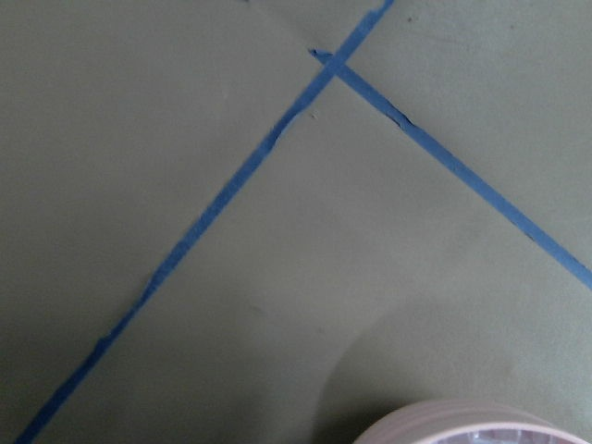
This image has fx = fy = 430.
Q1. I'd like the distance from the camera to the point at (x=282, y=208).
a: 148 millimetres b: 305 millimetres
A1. b: 305 millimetres

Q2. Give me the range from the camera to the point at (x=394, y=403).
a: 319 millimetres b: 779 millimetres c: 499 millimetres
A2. a: 319 millimetres

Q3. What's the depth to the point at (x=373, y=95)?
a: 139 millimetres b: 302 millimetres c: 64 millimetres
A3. b: 302 millimetres

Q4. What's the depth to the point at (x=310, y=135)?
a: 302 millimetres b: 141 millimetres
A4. a: 302 millimetres

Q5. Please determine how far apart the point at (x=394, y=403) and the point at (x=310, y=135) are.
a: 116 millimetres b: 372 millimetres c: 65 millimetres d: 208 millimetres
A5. d: 208 millimetres

